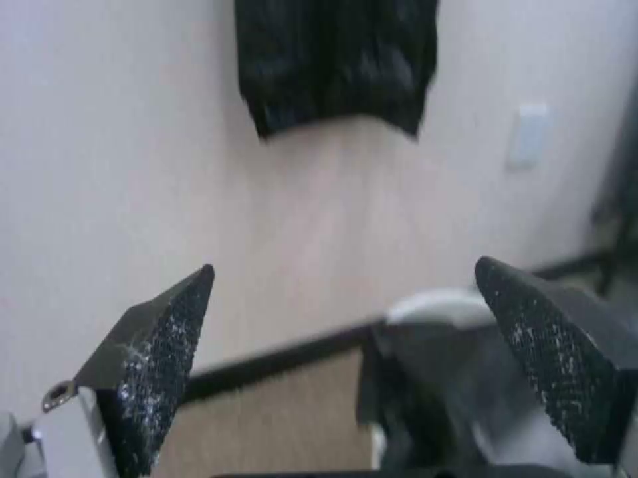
Along the optical axis, what's the offset from pixel (137,99) to pixel (317,391) (m)? A rough figure will do. 0.22m
Along the optical axis, what's the offset from pixel (102,78) to pixel (351,248) (m)? A rough figure will do. 0.24m
How far into the scene is pixel (486,210), counting from the camera (m)? A rough figure will do. 0.72m
